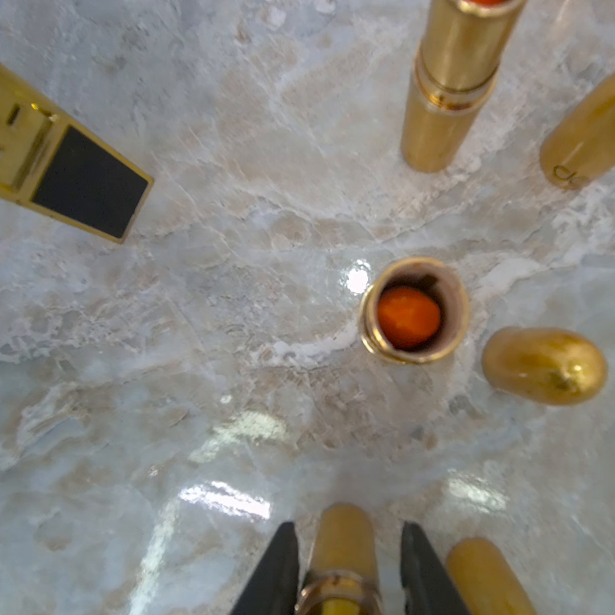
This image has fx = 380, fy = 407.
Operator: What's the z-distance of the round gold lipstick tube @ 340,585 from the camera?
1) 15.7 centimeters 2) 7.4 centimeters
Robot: 2
